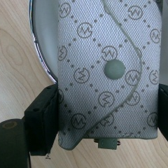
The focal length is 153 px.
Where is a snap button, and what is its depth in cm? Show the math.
Position in the image: (109, 70)
Edge pixels: (104, 69), (124, 69)
Size in the image = 124 - 104 = 20 px
Physical size ≈ 1.0 cm
Distance = focal length · physical size / size in the image = 153 · 1.0 / 20 = 7.7 cm
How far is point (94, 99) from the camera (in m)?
0.077
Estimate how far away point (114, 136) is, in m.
0.081
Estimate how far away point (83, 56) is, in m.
0.076
